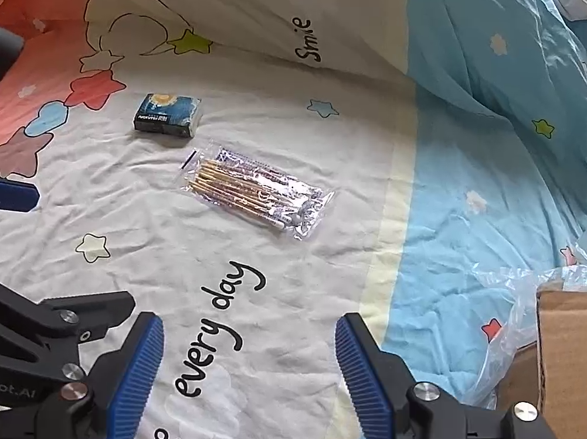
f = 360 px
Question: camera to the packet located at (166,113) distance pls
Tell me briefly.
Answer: I'd say 0.346 m.

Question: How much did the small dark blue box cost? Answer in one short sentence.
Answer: I can't tell its price from the photo.

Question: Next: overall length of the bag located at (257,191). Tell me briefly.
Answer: I make the bag located at (257,191) about 0.139 m.

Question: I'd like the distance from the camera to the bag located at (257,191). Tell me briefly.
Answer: It's 0.320 m away.

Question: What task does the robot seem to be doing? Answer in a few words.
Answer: Picking up small items

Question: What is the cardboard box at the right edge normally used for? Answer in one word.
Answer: Storage

